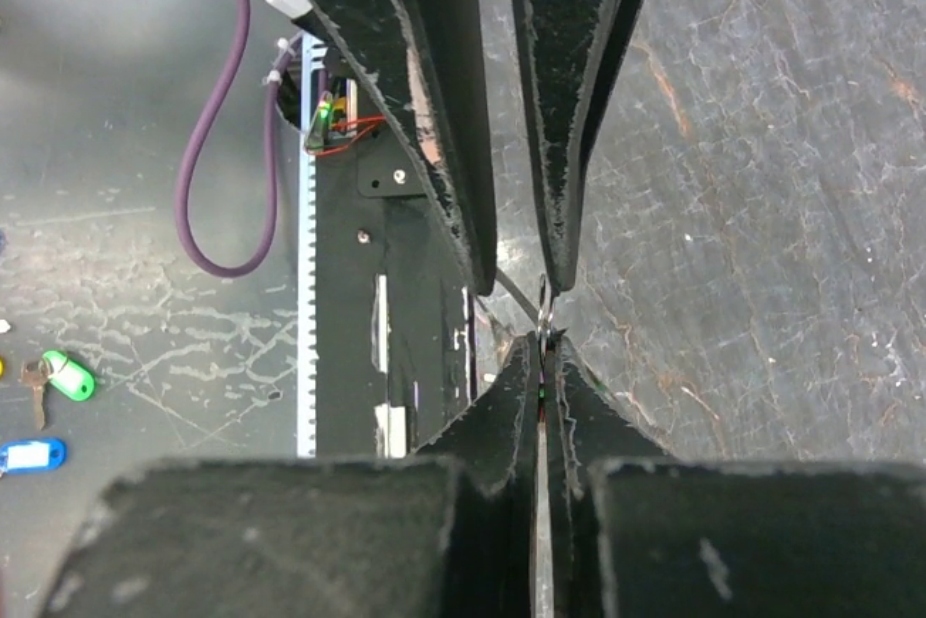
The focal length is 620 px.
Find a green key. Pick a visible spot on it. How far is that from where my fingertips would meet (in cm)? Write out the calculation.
Where the fingertips would meet: at (544, 348), depth ≈ 15.0 cm
Green key: at (70, 377), depth ≈ 44.9 cm
Forward = object depth − fingertip depth = 44.9 − 15.0 = 29.9 cm
Right of the fingertips ≈ -35.3 cm
Down from the fingertips ≈ 5.6 cm
Distance = √(forward² + right² + down²) = √(29.9² + (-35.3)² + 5.6²) = 46.6 cm
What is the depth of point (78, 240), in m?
0.471
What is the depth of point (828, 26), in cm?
47.0
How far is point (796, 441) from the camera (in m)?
0.428
